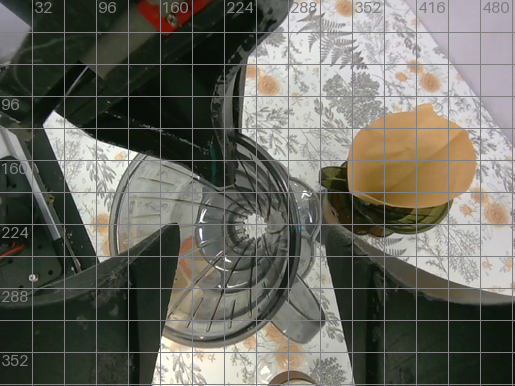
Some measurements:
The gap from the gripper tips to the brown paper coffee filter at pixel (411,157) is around 232 mm.
